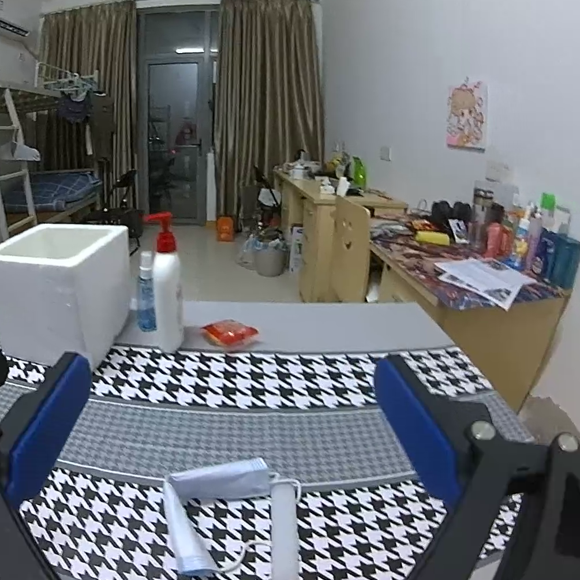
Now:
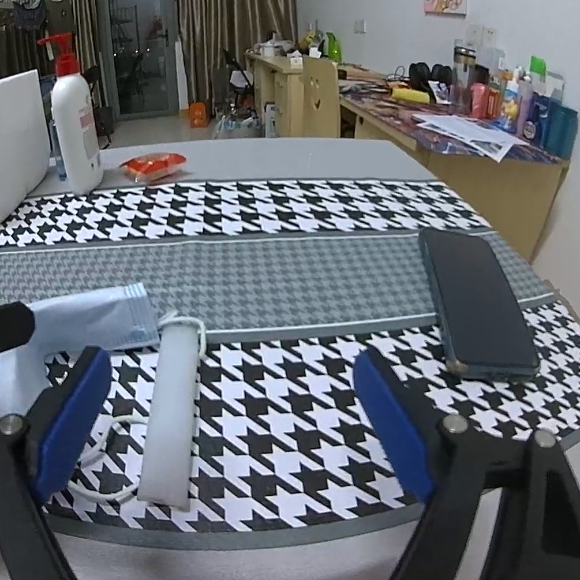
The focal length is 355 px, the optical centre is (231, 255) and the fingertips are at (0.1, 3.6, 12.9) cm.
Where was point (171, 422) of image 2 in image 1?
[287, 544]
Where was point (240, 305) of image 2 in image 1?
[316, 466]
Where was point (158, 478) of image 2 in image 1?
[283, 575]
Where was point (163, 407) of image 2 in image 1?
[280, 536]
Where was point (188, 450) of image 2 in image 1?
[296, 558]
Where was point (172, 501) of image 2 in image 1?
out of view
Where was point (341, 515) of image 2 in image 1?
out of view
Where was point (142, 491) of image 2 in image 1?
out of view
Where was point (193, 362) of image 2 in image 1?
[294, 506]
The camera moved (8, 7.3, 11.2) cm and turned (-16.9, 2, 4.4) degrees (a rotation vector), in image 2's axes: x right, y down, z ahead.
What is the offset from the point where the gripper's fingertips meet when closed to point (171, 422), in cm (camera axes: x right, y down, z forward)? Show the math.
Match in image 1: (287, 544)
Lens distortion: too large to triangulate
Depth ≈ 15.5 cm
Right of the camera ≈ -2.9 cm
Down from the camera ≈ 8.0 cm
Offset = (right, down, depth) - fingertips = (-2.9, 8.0, 15.5) - (0.1, 3.6, 12.9) = (-3.0, 4.4, 2.6) cm
Would closing now pinch that exact spot? no
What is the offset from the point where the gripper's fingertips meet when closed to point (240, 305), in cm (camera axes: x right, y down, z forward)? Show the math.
Match in image 1: (316, 466)
Lens distortion: too large to triangulate
Depth ≈ 24.3 cm
Right of the camera = (x - centre x) * depth / focal length = (240 - 231) * 24.3 / 355 = 0.6 cm
Down from the camera = (y - centre y) * depth / focal length = (305 - 255) * 24.3 / 355 = 3.4 cm
Offset = (right, down, depth) - fingertips = (0.6, 3.4, 24.3) - (0.1, 3.6, 12.9) = (0.5, -0.2, 11.4) cm
Would closing now pinch that exact spot? no
